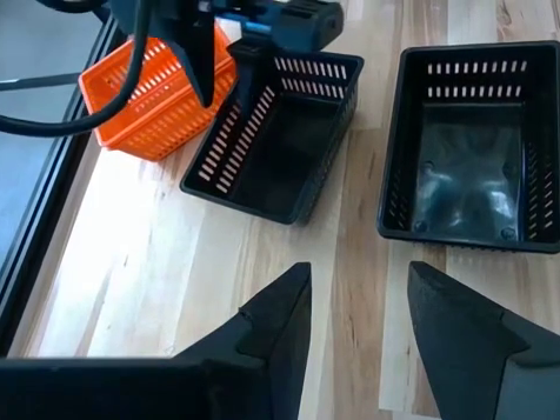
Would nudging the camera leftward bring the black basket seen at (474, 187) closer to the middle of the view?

No.

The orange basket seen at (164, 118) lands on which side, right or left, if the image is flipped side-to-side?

Right.

